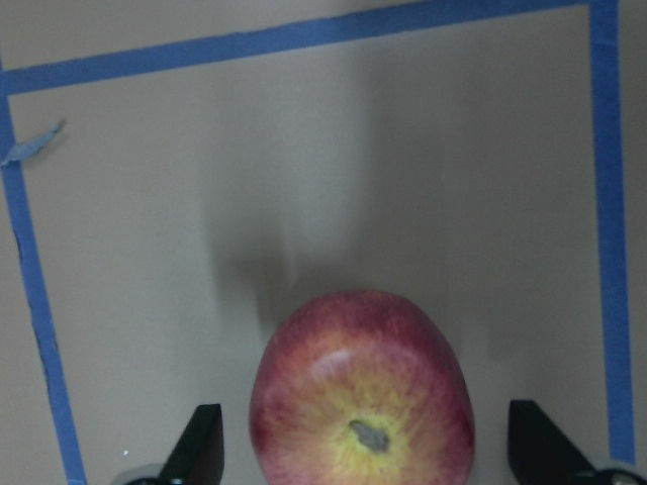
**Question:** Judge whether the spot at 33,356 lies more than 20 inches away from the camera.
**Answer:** No

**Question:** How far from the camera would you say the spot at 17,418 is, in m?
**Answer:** 0.211

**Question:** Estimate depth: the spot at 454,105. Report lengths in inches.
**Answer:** 6.8

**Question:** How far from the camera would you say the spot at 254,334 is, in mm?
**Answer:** 195

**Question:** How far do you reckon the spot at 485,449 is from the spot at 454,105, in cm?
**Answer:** 13.9

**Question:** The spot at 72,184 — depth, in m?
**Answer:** 0.192

